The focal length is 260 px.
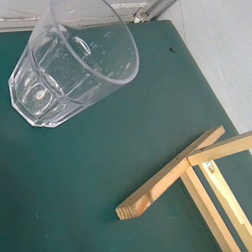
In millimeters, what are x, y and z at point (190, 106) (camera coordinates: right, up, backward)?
(94, 28, -485)

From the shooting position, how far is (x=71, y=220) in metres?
0.217

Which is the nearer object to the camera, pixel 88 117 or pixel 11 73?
pixel 11 73

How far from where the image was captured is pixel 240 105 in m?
0.591

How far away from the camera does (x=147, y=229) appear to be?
283 millimetres

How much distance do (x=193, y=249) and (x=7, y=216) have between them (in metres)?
0.229

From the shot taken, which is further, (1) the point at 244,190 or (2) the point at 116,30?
(1) the point at 244,190

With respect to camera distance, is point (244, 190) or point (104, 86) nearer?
point (104, 86)

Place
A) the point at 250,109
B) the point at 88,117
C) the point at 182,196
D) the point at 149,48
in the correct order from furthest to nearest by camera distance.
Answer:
the point at 250,109 → the point at 149,48 → the point at 182,196 → the point at 88,117

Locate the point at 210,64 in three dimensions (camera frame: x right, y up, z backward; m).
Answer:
(0.146, 0.107, -0.599)

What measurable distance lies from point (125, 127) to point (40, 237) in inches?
6.81

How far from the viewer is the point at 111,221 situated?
0.251 metres

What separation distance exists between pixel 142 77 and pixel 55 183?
23.7 centimetres

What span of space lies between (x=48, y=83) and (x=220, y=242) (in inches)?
11.41

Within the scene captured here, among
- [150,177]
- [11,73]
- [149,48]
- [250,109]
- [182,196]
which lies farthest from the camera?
[250,109]

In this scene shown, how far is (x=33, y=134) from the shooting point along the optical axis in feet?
0.728

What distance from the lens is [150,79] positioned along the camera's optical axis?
1.399ft

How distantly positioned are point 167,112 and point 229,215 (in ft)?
0.484

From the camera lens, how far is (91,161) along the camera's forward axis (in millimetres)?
263

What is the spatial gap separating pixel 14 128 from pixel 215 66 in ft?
1.547

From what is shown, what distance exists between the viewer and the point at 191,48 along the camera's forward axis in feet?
1.989

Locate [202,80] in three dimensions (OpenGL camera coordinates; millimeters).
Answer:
(127, 76, -568)

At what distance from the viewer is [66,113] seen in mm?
217
